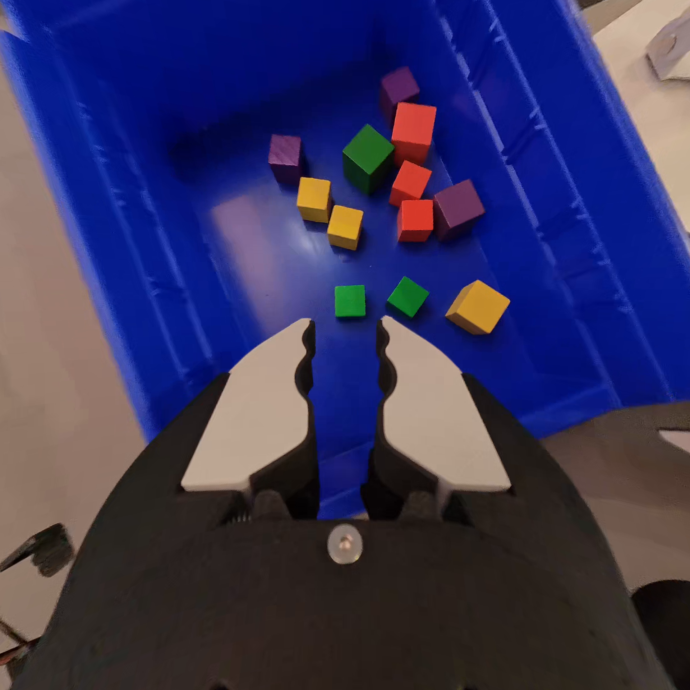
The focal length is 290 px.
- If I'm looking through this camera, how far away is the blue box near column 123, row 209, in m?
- Roughly 0.141 m.
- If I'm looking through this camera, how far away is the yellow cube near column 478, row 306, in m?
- Roughly 0.182 m.
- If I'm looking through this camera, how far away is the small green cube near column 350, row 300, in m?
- Roughly 0.190 m.
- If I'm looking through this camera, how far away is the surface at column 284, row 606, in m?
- Roughly 0.042 m.
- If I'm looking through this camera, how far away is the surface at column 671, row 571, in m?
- Roughly 0.201 m.
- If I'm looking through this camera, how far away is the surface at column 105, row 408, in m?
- Roughly 0.214 m.
